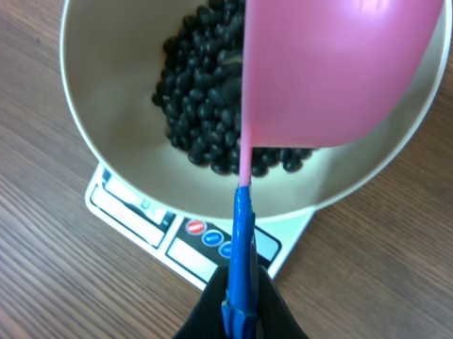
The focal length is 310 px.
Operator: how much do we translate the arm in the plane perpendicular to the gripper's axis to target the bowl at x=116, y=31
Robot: left by 6.9 centimetres and up by 7.1 centimetres
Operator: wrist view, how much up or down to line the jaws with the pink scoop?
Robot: up by 6.6 centimetres
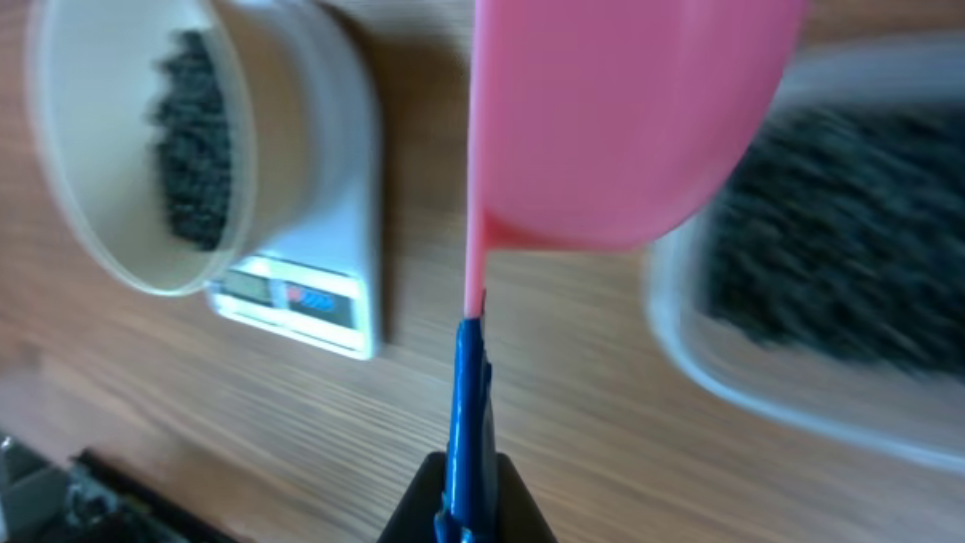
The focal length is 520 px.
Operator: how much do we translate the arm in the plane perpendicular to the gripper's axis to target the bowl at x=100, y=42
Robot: left by 20.6 centimetres and up by 7.6 centimetres
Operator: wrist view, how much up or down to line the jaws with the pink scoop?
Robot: up by 6.6 centimetres
